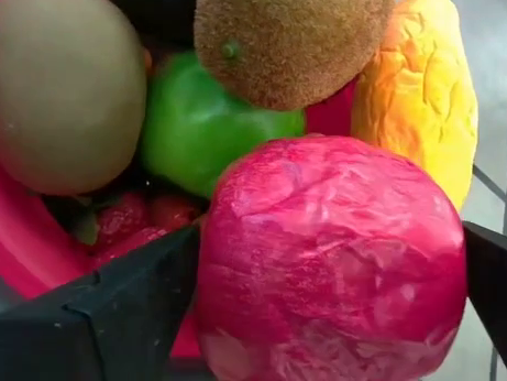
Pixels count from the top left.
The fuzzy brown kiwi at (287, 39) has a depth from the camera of one hundred one millimetres.
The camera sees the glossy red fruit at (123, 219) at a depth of one hundred forty-three millimetres.
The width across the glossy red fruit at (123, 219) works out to fourteen millimetres.
